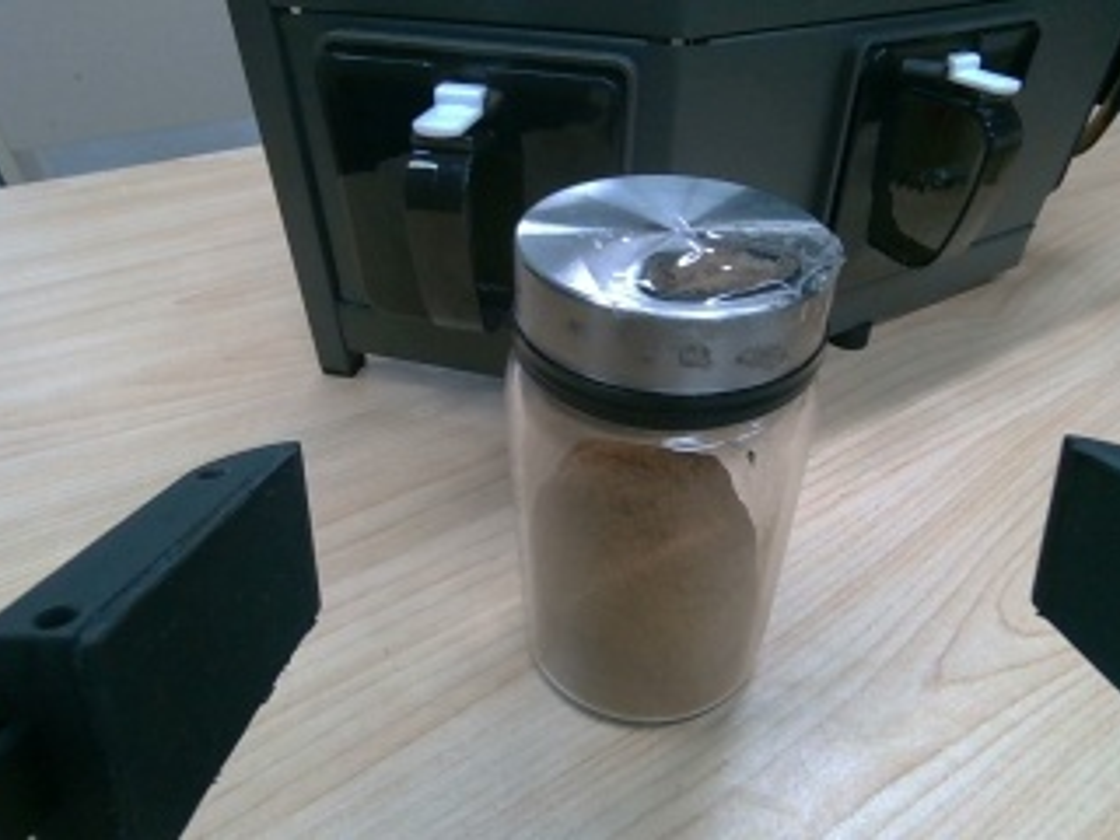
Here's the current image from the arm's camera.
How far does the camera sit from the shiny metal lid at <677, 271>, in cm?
12 cm
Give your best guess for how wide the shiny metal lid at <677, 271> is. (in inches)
2 in
